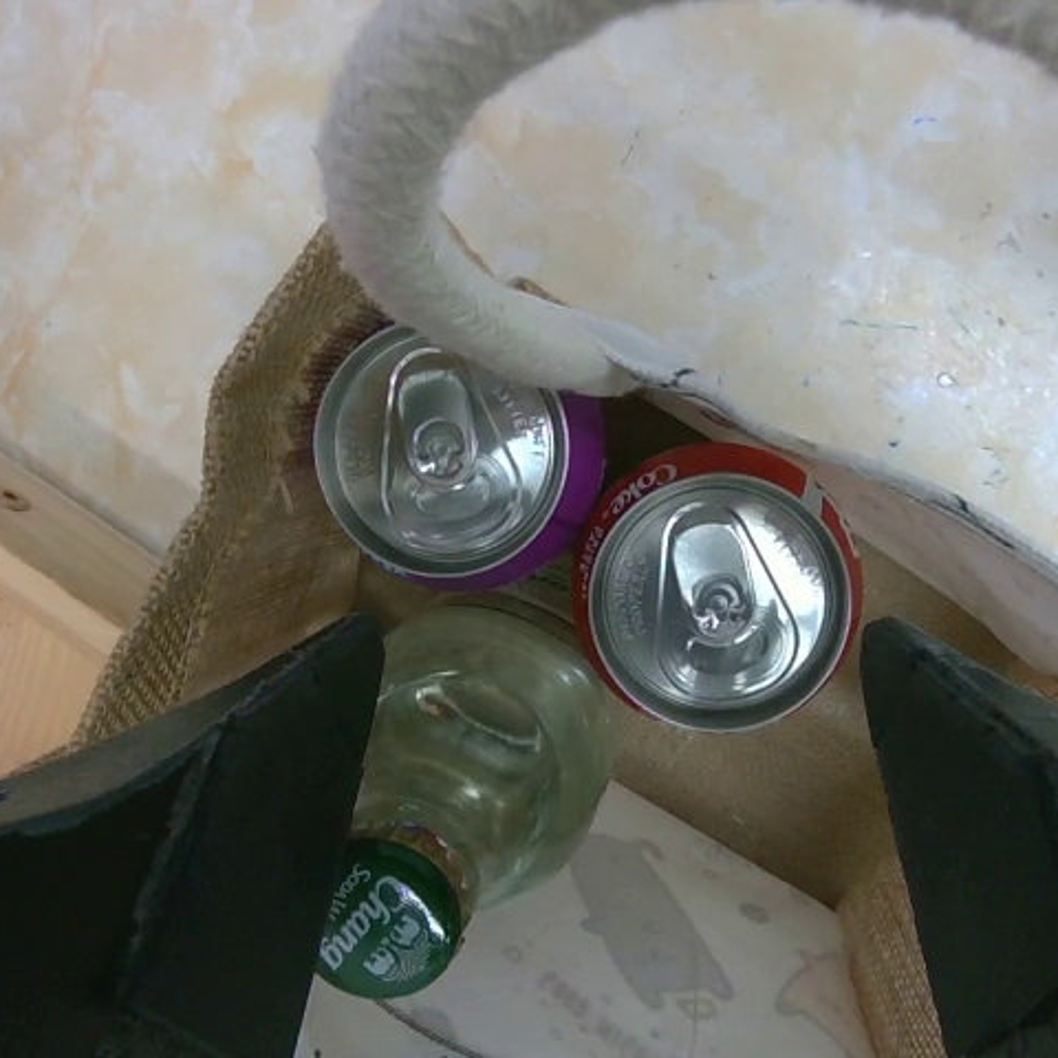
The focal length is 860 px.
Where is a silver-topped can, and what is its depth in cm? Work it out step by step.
Location: (717, 589)
Endpoints: (574, 587), (860, 587)
Span in pixels = 860 - 574 = 286 px
True span ~ 5.9 cm
Depth = focal length * true span / span in pixels = 860 * 5.9 / 286 = 17.7 cm
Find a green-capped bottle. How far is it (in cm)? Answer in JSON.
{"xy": [490, 732], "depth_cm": 16.5}
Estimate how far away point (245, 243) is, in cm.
29.2
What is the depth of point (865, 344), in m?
0.28
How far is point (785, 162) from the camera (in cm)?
27.7
